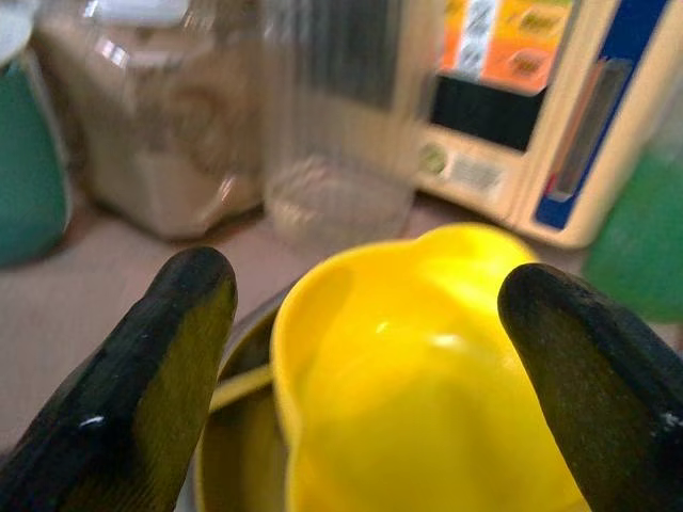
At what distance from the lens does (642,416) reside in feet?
0.198

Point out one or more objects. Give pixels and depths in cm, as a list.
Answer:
- yellow bowl (427, 374): 17.9 cm

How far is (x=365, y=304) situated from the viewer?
0.184 m

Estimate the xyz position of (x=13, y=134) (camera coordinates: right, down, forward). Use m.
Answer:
(-0.148, -0.053, 0.191)

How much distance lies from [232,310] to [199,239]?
175 millimetres

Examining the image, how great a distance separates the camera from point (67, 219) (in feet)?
0.760

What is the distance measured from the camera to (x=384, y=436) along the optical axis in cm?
16.1

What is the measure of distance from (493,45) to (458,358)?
154 millimetres

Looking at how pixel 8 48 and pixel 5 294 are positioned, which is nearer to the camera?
pixel 8 48

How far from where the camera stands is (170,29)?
0.596 feet

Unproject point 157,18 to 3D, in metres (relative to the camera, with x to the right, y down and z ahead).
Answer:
(-0.078, -0.099, 0.179)

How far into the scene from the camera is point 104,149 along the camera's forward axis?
0.715 feet

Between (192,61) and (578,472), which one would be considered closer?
(578,472)

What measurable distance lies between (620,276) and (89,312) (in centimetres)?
27.6

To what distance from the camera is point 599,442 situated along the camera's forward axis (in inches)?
2.75

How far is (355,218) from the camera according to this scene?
24.6 cm

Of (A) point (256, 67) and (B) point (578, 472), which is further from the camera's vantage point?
(A) point (256, 67)

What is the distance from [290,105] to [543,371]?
6.86 inches
